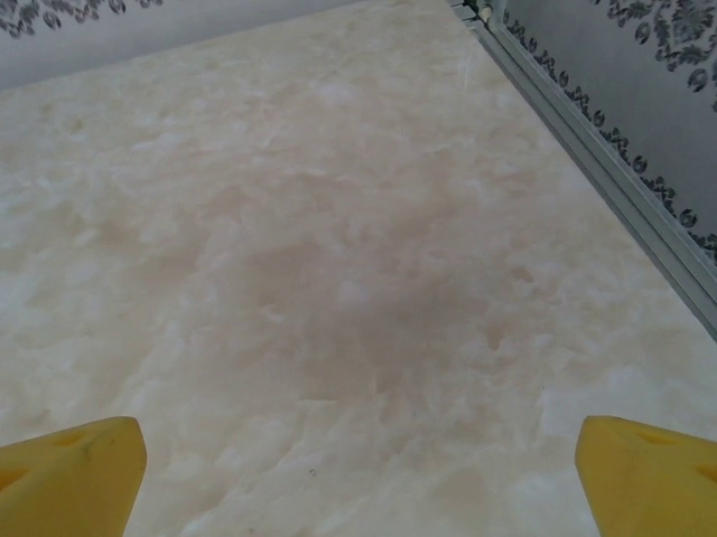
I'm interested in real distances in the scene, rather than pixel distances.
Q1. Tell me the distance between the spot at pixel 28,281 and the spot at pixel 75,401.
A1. Around 10.5 centimetres.

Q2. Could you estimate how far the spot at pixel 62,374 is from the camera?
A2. Around 26.7 centimetres.

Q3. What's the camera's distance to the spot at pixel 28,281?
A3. Around 30.4 centimetres.

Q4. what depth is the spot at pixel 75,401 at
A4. Around 25.7 centimetres.

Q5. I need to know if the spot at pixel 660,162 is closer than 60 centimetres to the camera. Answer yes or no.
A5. Yes.

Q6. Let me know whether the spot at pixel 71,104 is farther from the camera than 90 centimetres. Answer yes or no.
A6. No.

